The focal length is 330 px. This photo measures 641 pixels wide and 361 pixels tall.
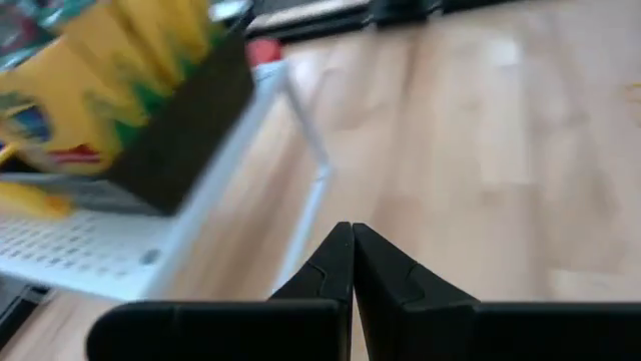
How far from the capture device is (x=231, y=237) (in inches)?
14.04

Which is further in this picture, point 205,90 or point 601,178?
point 601,178

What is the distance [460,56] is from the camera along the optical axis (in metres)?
0.435

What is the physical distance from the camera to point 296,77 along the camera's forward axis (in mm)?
546

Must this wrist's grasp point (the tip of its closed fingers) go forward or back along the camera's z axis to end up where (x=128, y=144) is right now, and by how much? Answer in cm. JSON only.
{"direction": "forward", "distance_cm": 4.7}

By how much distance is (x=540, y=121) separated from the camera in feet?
1.055

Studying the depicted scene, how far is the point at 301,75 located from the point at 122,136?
1.378 feet

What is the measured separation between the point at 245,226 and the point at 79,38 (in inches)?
9.66

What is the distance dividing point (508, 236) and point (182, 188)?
9.59 inches

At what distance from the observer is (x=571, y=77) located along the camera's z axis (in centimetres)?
34.6

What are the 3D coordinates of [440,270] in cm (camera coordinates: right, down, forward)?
(9.4, 6.9, 25.9)

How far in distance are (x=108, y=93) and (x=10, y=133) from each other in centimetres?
5.5

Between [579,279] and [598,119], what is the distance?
0.169m

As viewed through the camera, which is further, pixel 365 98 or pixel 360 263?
pixel 365 98

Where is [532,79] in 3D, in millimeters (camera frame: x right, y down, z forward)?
(237, -118, 364)

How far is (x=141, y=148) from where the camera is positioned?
161mm

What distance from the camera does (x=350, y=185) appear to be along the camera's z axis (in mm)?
350

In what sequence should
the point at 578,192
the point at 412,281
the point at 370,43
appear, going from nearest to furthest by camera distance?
the point at 412,281, the point at 578,192, the point at 370,43

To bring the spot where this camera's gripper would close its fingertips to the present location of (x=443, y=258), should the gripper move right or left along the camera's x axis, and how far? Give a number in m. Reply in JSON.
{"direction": "right", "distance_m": 0.088}

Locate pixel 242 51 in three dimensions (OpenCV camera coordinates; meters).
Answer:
(-0.057, -0.093, 0.228)

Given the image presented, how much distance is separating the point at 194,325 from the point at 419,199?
11.57 inches

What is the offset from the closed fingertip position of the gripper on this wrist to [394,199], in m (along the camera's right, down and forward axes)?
(0.059, -0.004, 0.210)

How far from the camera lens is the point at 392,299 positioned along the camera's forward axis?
6.2 centimetres

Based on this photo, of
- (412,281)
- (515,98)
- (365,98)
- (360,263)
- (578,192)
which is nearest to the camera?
(412,281)

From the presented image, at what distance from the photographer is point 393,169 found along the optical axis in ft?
1.129

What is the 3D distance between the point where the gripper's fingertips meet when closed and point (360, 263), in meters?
0.023
